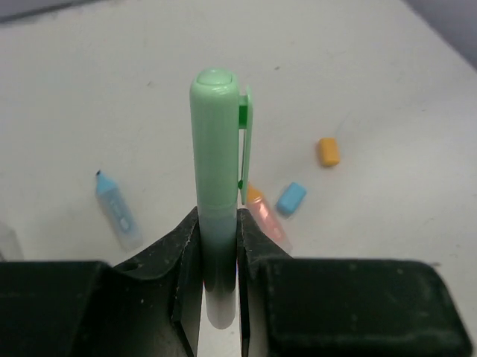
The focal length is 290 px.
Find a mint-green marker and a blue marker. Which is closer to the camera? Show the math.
Mint-green marker: at (220, 111), depth ~ 8.1 cm
Blue marker: at (115, 207), depth ~ 33.6 cm
Comparison: 8.1 < 33.6
Answer: mint-green marker
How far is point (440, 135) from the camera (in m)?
0.487
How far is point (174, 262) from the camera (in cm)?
7.9
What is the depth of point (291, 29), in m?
0.524
